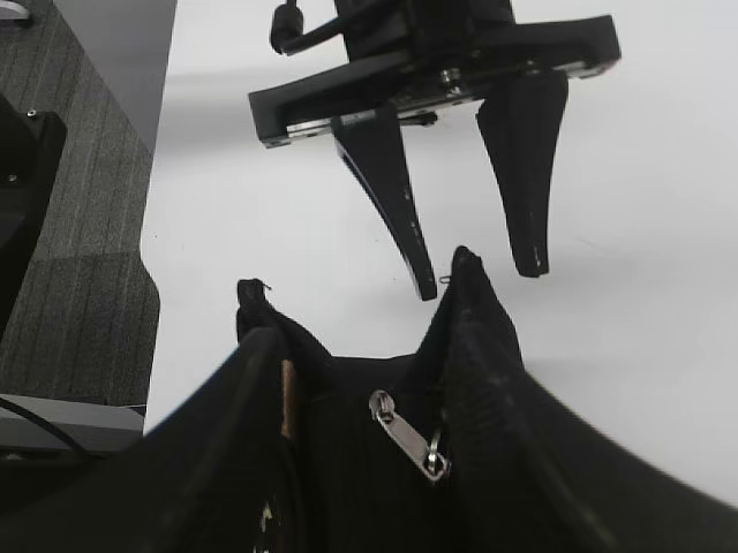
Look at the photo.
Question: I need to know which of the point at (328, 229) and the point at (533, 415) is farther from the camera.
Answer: The point at (328, 229)

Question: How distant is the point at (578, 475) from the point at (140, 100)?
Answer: 1.095m

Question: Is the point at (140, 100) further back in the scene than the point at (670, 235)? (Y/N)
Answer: Y

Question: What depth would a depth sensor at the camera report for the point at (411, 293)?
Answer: 0.428m

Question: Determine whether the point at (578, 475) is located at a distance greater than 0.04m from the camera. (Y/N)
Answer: Y

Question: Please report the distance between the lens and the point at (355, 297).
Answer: 0.431m

